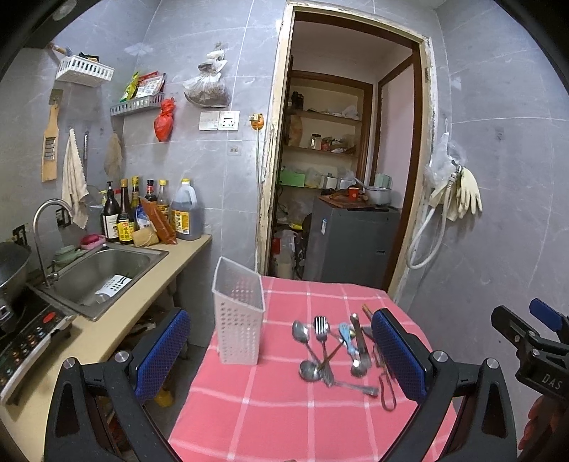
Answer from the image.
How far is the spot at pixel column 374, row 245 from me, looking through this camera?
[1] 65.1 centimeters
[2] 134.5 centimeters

[2]

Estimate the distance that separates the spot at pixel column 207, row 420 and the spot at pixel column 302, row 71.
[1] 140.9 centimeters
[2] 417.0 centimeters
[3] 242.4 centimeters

[3]

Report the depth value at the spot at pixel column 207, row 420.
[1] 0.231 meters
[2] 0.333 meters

[1]

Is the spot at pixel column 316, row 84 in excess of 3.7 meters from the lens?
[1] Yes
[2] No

[2]

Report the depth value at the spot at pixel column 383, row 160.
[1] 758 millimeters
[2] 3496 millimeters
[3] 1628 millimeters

[3]

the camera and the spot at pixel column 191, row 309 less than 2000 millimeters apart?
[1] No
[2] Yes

[2]

